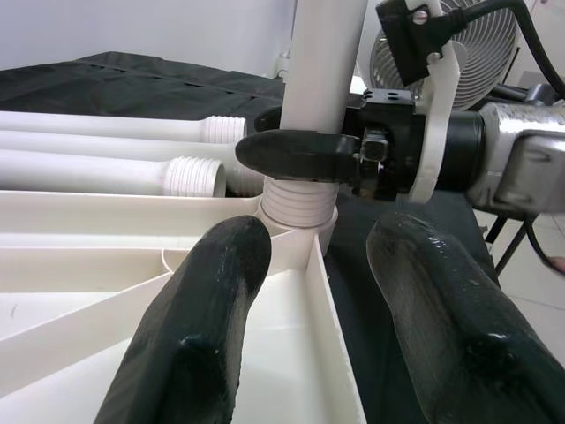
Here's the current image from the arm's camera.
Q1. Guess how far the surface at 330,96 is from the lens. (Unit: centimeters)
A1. About 18.8 cm

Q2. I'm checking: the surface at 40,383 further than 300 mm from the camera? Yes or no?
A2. No

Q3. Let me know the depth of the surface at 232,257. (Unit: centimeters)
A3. About 7.3 cm

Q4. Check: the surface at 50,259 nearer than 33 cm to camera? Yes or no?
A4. Yes

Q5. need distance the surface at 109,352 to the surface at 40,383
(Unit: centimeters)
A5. About 3.0 cm

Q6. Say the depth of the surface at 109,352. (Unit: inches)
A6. About 6.9 in

